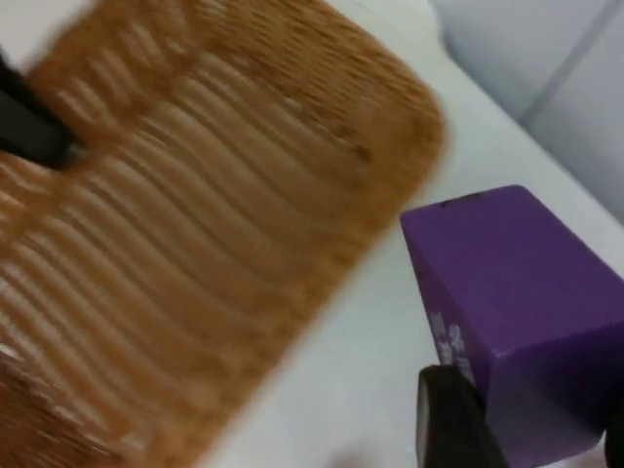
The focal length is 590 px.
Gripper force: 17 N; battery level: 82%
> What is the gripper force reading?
17 N
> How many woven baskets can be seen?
One basket
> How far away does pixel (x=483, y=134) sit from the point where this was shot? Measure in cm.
~53.6cm
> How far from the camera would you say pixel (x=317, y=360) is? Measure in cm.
~46.1cm
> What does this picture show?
A purple box-shaped object is held by dark gripper fingers beside a brown woven basket on a white surface.
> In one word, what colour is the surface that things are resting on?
White
